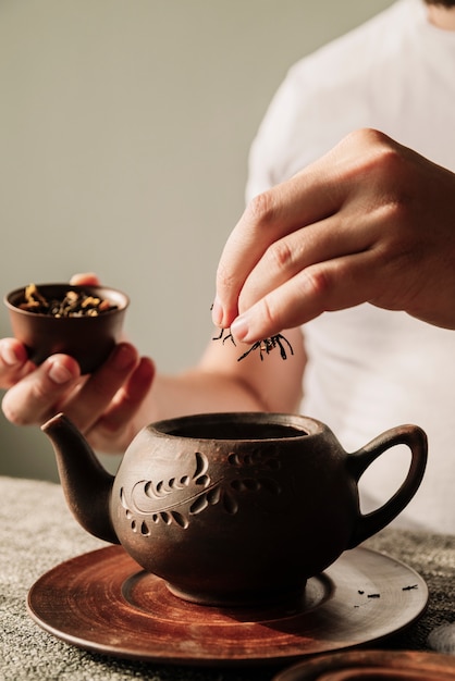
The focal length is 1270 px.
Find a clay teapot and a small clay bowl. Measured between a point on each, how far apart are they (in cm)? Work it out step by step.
Clay teapot: pixel (232, 498), depth ≈ 52.0 cm
Small clay bowl: pixel (69, 329), depth ≈ 73.6 cm
Offset across the image ≈ 11.8 cm
Depth offset = 73.6 - 52.0 = 21.6 cm
Distance = sqrt(offset across the image^2 + depth offset^2) = sqrt(11.8^2 + 21.6^2) = 24.6 cm
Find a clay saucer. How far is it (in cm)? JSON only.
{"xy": [221, 634], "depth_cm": 51.2}
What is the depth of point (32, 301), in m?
0.772
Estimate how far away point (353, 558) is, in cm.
61.7
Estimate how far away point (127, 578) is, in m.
0.583
